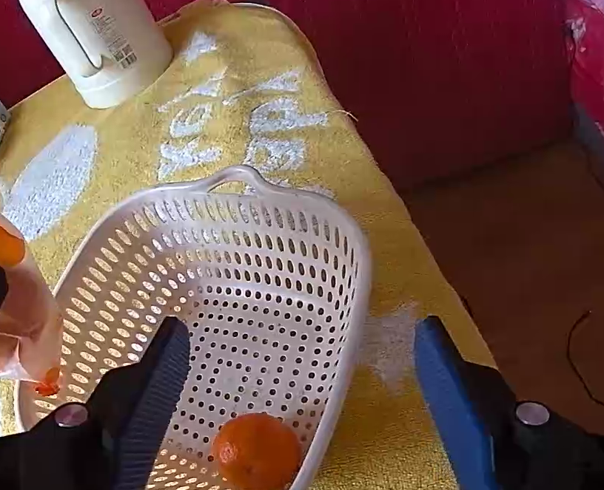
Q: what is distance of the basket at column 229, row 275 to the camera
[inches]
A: Approximately 11 in.
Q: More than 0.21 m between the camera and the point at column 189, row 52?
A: Yes.
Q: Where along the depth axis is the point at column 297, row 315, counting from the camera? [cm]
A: Approximately 25 cm.
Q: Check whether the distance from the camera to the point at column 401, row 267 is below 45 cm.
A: Yes.
